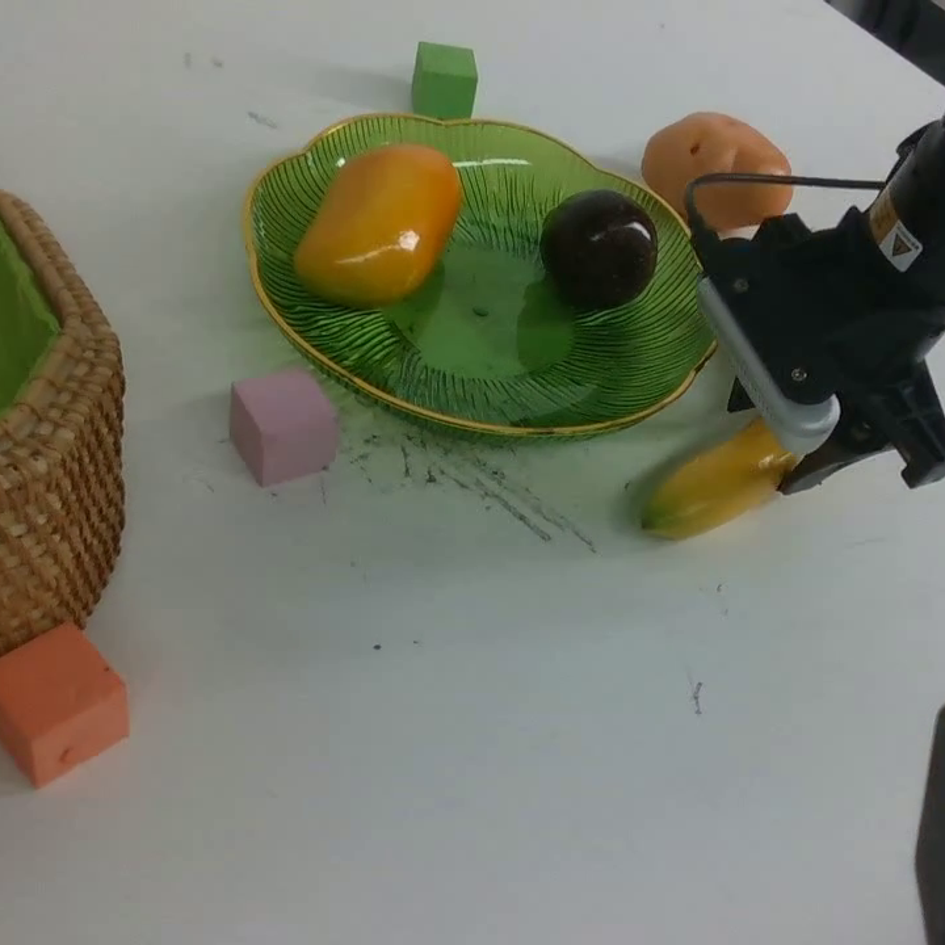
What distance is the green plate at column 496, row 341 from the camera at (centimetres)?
61.1 cm.

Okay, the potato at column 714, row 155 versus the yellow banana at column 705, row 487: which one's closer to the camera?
The yellow banana.

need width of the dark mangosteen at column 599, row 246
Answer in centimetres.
6.1 cm.

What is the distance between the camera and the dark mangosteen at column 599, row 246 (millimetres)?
605 mm.

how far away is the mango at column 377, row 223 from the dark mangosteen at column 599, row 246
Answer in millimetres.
112 mm.

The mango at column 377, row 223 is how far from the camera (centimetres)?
57.9 cm.

